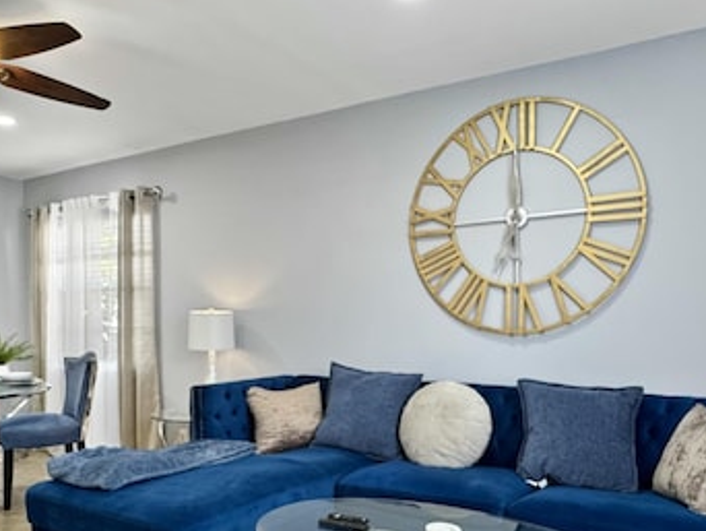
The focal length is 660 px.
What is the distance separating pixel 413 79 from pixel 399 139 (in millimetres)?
384

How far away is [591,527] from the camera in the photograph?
248 cm

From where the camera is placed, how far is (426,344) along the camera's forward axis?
12.7ft

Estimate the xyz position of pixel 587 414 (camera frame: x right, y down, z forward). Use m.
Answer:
(1.05, 0.68, 2.99)

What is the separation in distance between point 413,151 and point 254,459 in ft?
6.58

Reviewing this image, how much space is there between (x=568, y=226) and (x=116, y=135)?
316cm

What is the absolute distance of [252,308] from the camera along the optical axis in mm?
4653

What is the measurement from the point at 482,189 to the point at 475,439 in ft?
4.48

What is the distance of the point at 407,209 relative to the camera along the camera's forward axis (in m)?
4.01

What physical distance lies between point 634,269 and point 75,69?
3.02 metres

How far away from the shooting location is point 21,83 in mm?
2913

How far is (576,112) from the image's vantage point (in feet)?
11.5

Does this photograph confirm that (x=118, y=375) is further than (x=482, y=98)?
Yes

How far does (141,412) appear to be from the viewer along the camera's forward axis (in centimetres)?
500

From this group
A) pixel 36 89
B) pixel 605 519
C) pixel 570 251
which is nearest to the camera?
pixel 605 519

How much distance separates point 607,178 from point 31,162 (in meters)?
4.46

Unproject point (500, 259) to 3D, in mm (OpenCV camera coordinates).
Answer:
(792, -20, 3658)

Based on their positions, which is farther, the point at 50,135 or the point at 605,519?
the point at 50,135

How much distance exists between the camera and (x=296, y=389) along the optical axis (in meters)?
3.93

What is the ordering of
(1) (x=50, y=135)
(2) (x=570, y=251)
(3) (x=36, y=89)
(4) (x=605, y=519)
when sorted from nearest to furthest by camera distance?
(4) (x=605, y=519) < (3) (x=36, y=89) < (2) (x=570, y=251) < (1) (x=50, y=135)

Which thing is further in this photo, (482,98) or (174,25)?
(482,98)

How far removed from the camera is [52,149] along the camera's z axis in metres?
5.14

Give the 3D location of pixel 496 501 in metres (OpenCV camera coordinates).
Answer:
(0.60, 0.99, 2.73)
